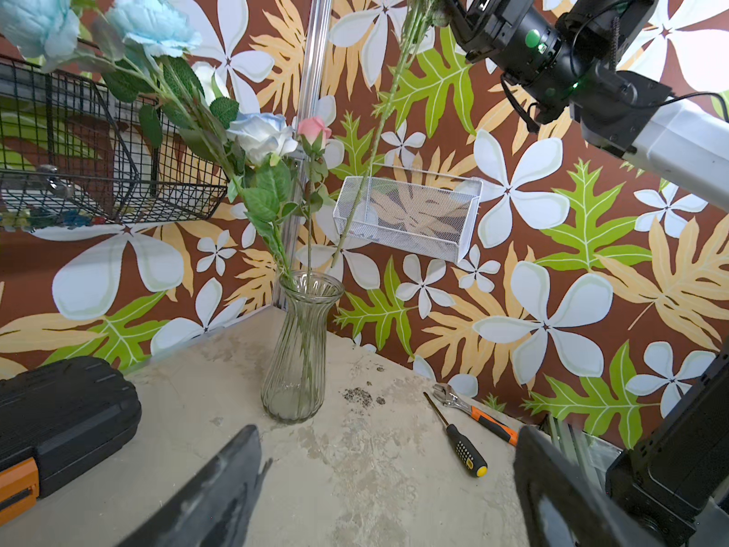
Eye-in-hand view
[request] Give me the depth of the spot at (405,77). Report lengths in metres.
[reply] Approximately 0.648 m
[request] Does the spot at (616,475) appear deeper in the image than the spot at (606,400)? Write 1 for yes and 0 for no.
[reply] 0
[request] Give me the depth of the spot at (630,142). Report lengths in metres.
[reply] Approximately 0.280 m
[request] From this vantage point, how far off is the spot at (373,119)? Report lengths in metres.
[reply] Approximately 0.700 m
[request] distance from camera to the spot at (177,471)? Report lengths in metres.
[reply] Approximately 0.405 m
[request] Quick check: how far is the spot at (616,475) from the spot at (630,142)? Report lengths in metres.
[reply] Approximately 0.368 m
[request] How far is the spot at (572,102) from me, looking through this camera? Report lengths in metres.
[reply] Approximately 0.304 m
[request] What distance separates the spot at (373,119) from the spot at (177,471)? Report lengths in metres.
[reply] Approximately 0.685 m
